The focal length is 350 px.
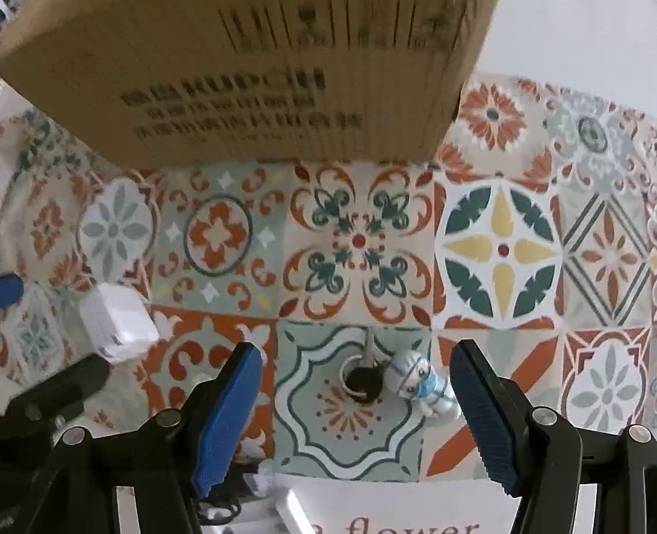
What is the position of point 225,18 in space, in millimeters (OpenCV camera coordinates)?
(-38, -85, 96)

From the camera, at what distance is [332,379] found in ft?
0.67

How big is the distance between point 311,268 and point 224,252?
5.8 cm

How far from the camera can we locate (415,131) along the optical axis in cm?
17.1

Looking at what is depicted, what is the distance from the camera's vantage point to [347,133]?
0.18 m

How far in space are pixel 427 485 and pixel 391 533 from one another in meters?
0.04

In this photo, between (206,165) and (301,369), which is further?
(206,165)

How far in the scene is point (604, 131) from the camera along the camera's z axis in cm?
20.7

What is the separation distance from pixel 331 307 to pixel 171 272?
0.368 ft

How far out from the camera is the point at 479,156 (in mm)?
215

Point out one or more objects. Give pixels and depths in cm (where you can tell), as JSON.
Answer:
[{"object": "small masked figurine", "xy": [418, 377], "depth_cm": 17.4}, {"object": "white slotted holder", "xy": [264, 529], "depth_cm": 18.5}, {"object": "keyring", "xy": [363, 377]}]

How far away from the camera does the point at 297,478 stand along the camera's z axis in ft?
0.65

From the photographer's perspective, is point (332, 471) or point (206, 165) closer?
point (332, 471)

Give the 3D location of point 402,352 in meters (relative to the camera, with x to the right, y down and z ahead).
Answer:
(0.040, 0.047, 0.186)

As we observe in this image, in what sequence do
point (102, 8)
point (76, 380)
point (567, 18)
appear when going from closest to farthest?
1. point (102, 8)
2. point (76, 380)
3. point (567, 18)

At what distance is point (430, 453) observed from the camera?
19.1 cm

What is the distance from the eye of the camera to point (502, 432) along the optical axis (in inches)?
2.78

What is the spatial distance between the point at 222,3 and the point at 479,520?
309 mm
